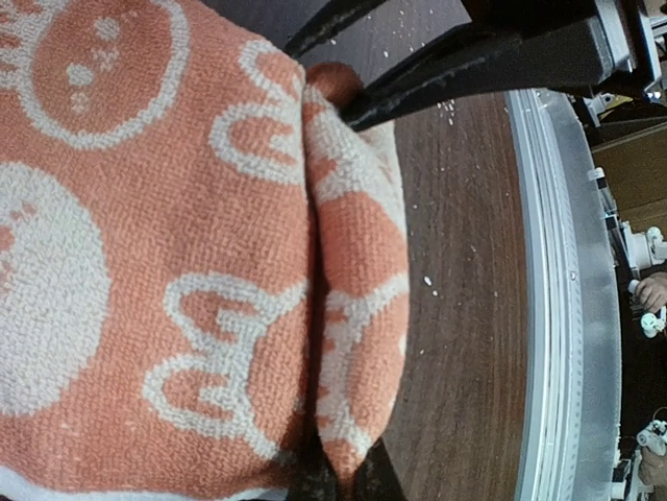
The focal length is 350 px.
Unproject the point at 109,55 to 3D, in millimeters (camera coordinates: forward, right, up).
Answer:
(62, -56, 49)

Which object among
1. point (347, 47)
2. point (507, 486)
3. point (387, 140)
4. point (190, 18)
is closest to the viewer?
point (190, 18)

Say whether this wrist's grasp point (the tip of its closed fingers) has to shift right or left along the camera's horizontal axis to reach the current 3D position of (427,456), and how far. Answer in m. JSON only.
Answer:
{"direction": "right", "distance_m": 0.036}

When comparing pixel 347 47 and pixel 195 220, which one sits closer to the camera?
pixel 195 220

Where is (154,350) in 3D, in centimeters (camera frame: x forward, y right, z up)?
(6.7, -4.1, -1.9)

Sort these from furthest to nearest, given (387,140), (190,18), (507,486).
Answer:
(507,486) → (387,140) → (190,18)

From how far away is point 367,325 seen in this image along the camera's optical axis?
0.254 feet

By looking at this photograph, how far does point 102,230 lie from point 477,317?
0.173 m

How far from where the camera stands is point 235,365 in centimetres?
7.2

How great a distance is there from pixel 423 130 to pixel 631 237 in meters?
0.912

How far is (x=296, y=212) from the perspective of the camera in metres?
0.080

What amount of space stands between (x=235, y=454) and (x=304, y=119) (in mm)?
85

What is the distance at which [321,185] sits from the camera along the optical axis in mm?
84

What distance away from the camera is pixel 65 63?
5.6 cm

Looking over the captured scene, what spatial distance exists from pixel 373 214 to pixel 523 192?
24.8 centimetres

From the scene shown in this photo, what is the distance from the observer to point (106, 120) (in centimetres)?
6.2

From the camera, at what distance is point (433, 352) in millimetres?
147

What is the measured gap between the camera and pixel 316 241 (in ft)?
0.278

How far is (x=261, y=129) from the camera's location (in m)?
0.076

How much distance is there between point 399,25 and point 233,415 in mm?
238

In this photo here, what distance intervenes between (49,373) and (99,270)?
24 millimetres

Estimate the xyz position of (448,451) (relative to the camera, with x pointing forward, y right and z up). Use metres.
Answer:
(0.142, 0.050, -0.089)

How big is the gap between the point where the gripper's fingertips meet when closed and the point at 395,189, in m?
0.074

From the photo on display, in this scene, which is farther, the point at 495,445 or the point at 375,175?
the point at 495,445

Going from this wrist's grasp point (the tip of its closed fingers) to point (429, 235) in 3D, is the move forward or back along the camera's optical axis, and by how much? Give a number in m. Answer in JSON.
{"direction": "forward", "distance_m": 0.068}

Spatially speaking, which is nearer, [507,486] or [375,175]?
[375,175]

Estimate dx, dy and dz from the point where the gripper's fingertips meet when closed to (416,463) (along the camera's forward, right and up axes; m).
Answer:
(0.035, 0.030, -0.032)
